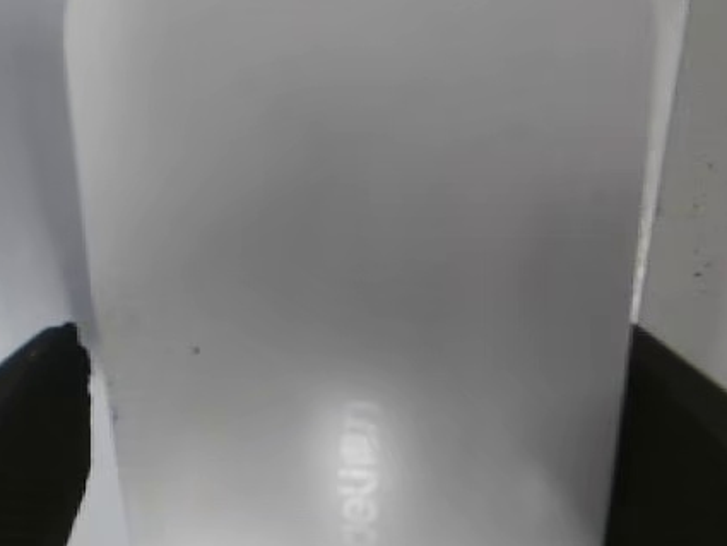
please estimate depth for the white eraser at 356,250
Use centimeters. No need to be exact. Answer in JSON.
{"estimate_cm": 10}
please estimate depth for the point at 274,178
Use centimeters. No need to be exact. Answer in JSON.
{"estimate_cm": 9}
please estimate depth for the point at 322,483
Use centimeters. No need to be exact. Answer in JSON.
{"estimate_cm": 11}
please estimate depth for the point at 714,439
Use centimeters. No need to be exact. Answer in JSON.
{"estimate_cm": 9}
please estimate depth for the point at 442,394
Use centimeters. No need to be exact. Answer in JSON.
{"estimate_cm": 10}
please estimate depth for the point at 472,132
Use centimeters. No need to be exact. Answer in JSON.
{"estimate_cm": 9}
